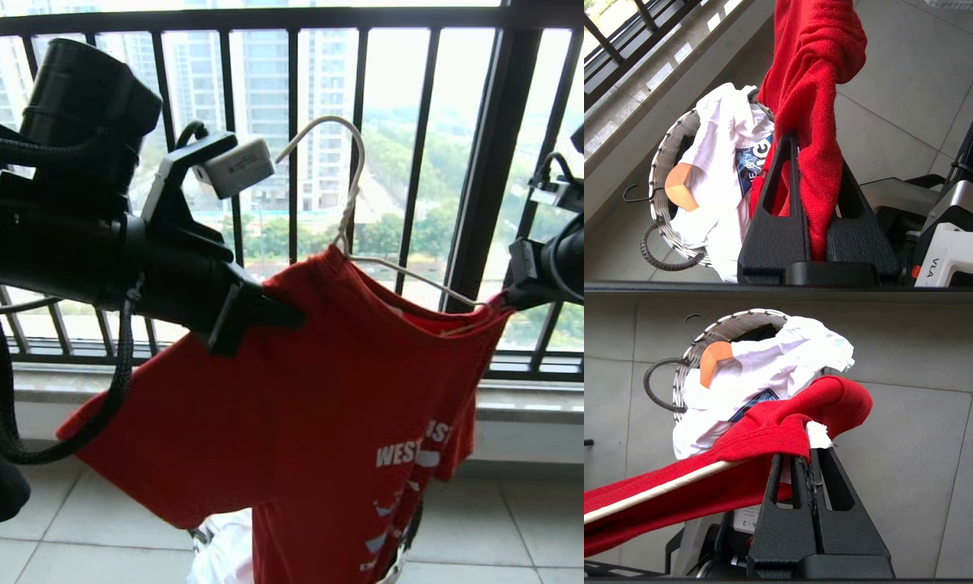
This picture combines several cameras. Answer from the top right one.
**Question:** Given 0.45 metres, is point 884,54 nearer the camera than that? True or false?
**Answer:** False

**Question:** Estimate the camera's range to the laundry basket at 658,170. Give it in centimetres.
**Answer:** About 61.3 centimetres

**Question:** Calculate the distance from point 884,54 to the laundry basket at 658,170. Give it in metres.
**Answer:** About 0.975 metres

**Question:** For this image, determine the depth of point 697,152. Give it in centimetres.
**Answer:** About 61.3 centimetres

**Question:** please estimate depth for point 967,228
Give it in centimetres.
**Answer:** About 44.6 centimetres

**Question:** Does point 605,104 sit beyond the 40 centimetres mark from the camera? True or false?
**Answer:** True

